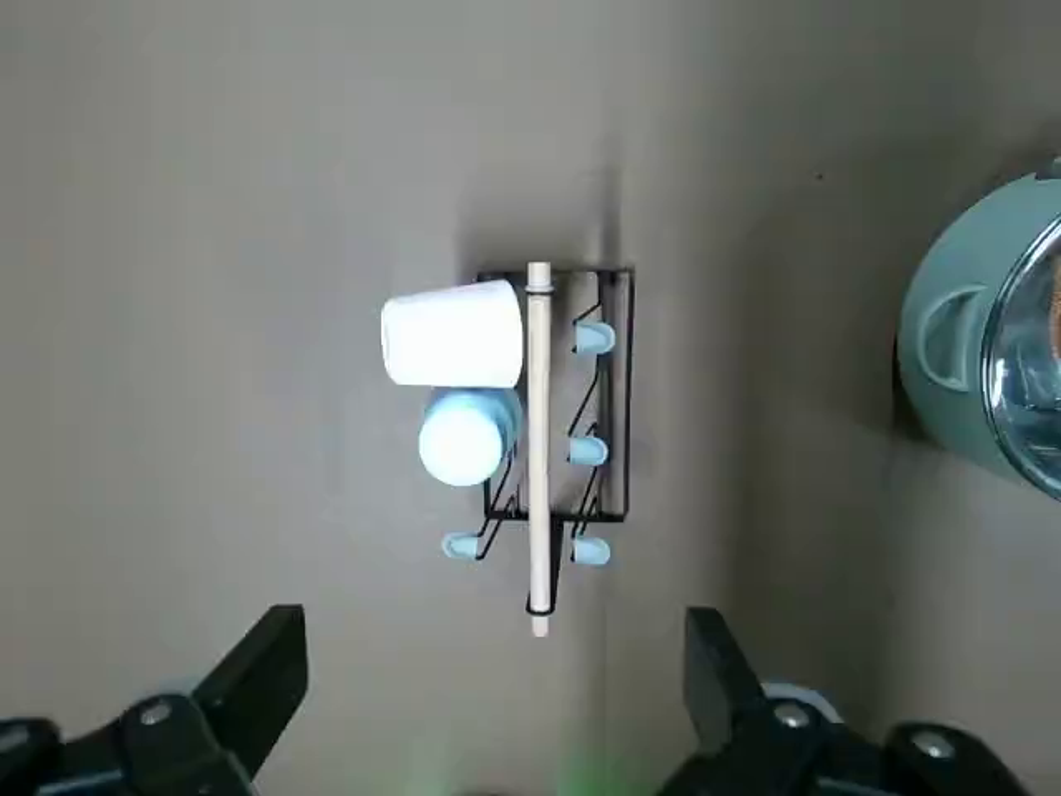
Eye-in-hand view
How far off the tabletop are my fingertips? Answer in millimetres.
426

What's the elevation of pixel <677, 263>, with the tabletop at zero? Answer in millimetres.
0

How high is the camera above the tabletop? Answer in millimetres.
566

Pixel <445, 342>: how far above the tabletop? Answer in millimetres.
160

